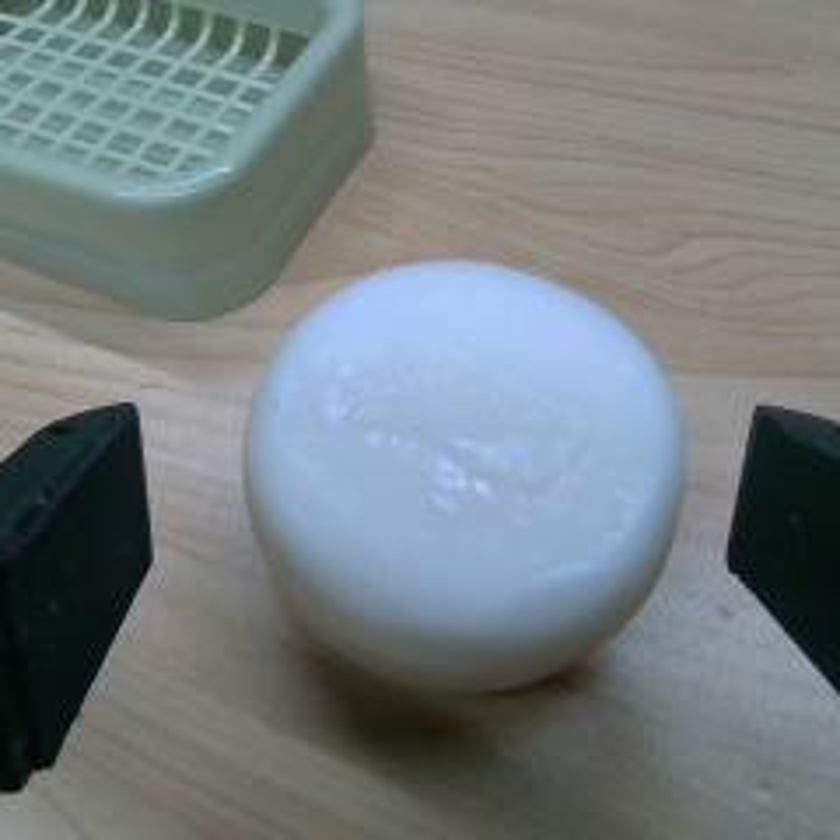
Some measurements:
Is the round white soap bar located at (463, 435)'s width under 1 inch? Answer yes or no. -> no
Distance of the round white soap bar located at (463, 435) from the lens in inches? Reply in plain English. -> Maybe 4.2 inches.
